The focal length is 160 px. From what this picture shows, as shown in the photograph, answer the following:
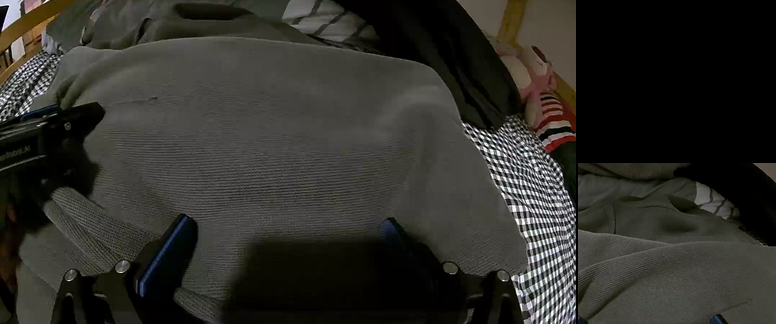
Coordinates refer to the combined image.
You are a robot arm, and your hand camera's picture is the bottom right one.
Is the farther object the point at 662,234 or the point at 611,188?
the point at 611,188

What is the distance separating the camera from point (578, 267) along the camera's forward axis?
0.11m

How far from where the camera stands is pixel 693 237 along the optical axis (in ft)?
0.60

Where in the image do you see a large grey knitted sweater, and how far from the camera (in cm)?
(662, 279), 11.5 cm

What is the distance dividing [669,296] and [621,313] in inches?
1.47

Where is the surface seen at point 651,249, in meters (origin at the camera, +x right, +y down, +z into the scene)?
(-0.020, 0.005, 0.122)

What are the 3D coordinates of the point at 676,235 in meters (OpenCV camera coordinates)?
(-0.001, -0.009, 0.181)

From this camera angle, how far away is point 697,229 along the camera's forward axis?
195mm

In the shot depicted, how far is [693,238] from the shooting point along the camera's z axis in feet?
0.59

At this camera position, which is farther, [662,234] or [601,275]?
[662,234]

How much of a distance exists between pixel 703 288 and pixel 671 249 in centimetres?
4.1

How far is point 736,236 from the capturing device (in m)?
0.22

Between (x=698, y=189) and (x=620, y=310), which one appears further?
(x=698, y=189)

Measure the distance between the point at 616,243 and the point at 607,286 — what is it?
4.2 centimetres

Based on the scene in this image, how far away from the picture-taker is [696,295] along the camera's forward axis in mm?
116

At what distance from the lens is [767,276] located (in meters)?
0.16

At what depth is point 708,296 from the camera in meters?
0.12
